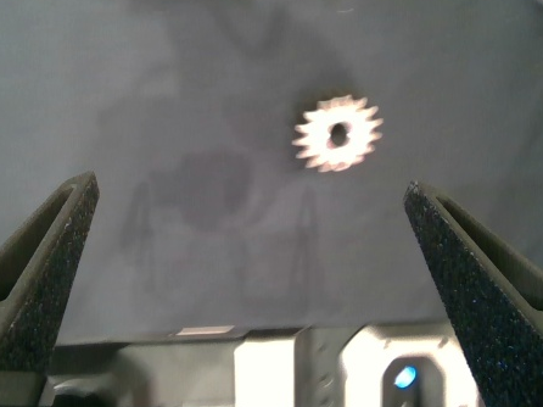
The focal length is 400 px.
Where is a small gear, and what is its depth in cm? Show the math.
Pixel: (339, 134)
Opposite edges: (296, 144), (380, 123)
Apparent size = √((380 − 296)² + (144 − 123)²) = 87 px
Real size ≈ 4.5 cm
Depth = focal length × real size / apparent size = 400 × 4.5 / 87 = 20.7 cm
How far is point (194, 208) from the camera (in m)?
0.255
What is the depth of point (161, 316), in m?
0.304
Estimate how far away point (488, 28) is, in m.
0.208
